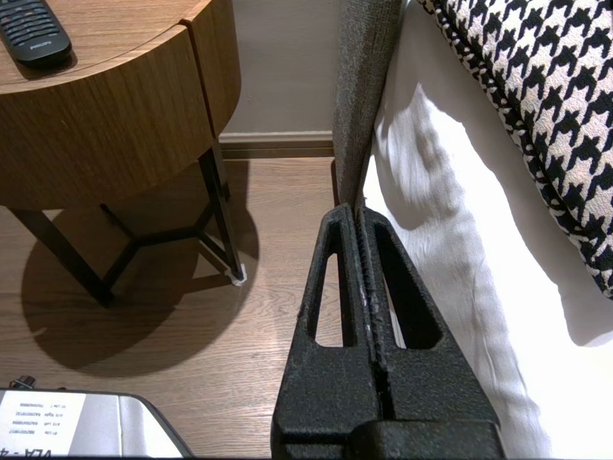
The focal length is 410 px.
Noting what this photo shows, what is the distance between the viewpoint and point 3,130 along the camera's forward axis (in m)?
0.401

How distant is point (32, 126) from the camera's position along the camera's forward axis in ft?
1.325

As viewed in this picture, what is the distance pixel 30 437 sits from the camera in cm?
54.3

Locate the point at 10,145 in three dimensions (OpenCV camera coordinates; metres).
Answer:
(-0.300, -0.085, 0.415)

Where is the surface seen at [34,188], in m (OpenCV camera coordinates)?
(-0.310, -0.047, 0.467)

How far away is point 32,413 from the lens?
56.1 cm

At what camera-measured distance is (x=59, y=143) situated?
428 mm

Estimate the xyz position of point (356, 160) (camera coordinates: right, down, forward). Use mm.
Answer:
(94, -130, 772)

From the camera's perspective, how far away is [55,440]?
1.767ft

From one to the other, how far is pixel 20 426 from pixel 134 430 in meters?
0.157

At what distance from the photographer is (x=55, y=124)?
410mm

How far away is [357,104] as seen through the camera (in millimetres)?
635

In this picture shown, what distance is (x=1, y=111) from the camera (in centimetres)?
38.6
